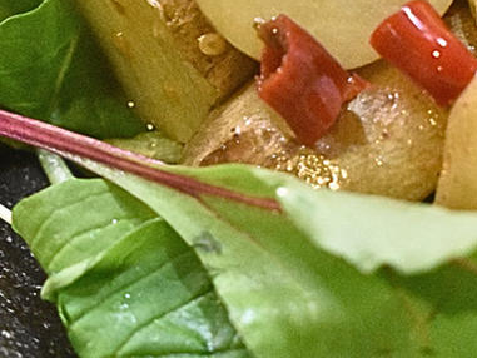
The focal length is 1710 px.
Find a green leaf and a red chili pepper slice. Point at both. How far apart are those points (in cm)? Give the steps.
Green leaf: pixel (122, 277), depth: about 21.3 cm
Red chili pepper slice: pixel (303, 79), depth: about 20.9 cm
Difference across the image: about 3.4 cm
Depth difference = 21.3 - 20.9 = 0.4 cm
Straight-line distance = sqrt(difference across the image^2 + depth difference^2) = sqrt(3.4^2 + 0.4^2) = 3.4 cm
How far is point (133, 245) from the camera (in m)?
0.213
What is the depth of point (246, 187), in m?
0.200
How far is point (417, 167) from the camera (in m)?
0.211
